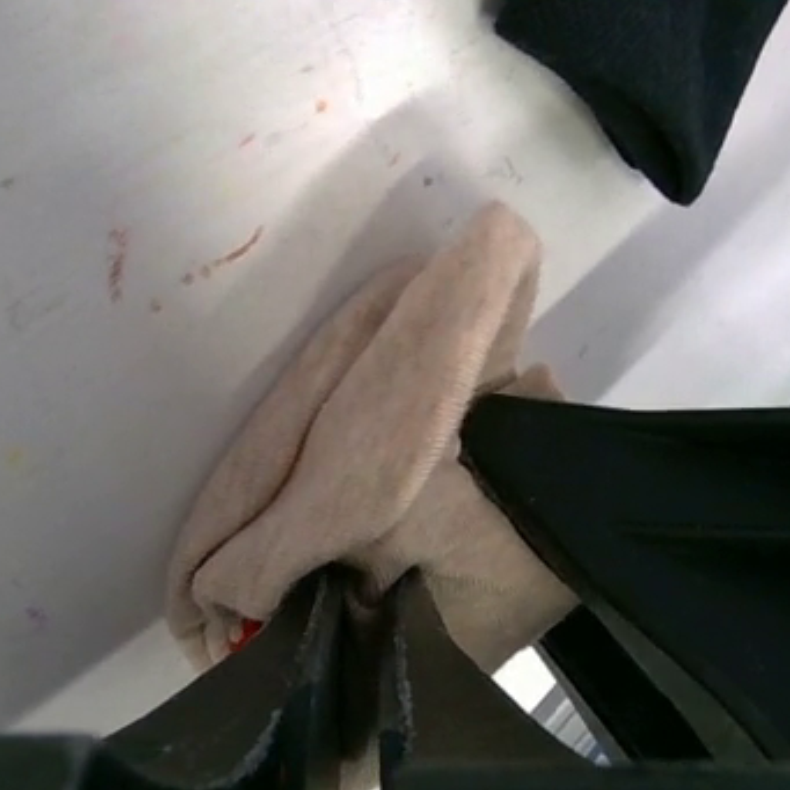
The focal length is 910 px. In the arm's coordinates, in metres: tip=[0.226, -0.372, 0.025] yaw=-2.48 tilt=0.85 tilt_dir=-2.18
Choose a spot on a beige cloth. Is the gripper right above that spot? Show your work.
Beige cloth: pixel (344, 471)
Spot straight below the gripper: (297, 530)
Gap right in the image ≈ -0.002 m
Gap up in the image ≈ 0.023 m
Image right, in the arm's axes = (cos(yaw), sin(yaw)) = (cos(-2.48), sin(-2.48)) = (-0.789, -0.614)
Image up, in the arm's axes = (-sin(yaw), cos(yaw)) = (0.614, -0.789)
Move = gap right × image right + gap up × image up = -0.002 × (-0.789, -0.614) + 0.023 × (0.614, -0.789) = (0.016, -0.017) m
Goal = tip + move = (0.226, -0.372) + (0.016, -0.017) = (0.242, -0.389) m
Distance to move = √(0.016² + (-0.017)²) = 0.023 m
Lined up (within 0.02 m)? 0.023 ≥ 0.02, so no
